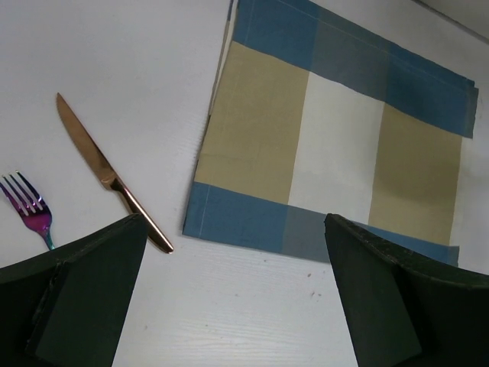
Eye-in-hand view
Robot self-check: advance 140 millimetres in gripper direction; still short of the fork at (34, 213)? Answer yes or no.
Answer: no
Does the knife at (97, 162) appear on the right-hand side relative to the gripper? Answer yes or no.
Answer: no
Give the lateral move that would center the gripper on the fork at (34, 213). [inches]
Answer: left 8.5 inches
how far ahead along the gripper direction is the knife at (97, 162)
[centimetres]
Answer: 15.1 centimetres
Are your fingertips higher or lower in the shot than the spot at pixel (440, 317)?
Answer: higher
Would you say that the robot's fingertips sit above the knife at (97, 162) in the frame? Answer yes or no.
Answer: no
